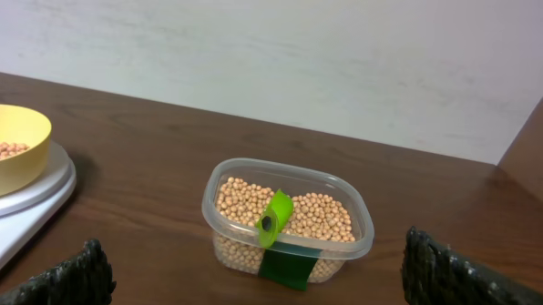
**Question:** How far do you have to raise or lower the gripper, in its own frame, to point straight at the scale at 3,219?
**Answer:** 0.085m down

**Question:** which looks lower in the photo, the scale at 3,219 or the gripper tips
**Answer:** the gripper tips

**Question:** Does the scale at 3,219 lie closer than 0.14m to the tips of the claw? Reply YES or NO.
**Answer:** NO

